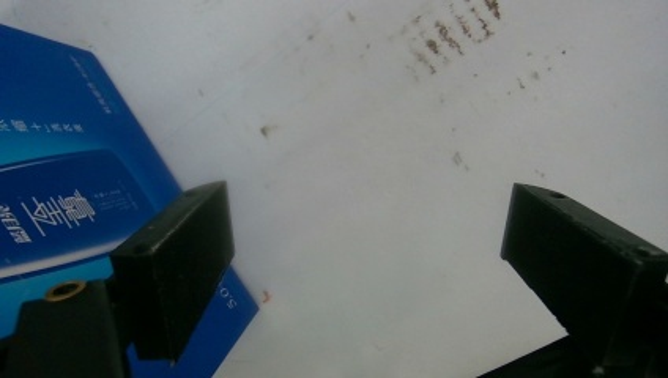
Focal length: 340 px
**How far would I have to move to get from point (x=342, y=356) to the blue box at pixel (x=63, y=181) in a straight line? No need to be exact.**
About 234 mm.

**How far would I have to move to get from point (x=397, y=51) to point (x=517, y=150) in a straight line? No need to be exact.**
About 111 mm.

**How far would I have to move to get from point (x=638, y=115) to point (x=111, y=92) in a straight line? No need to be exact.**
About 379 mm.

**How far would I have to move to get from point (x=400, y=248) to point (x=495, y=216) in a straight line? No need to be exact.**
About 73 mm.

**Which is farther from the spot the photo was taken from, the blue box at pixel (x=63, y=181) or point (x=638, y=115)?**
Point (x=638, y=115).

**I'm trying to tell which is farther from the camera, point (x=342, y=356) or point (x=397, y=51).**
Point (x=342, y=356).

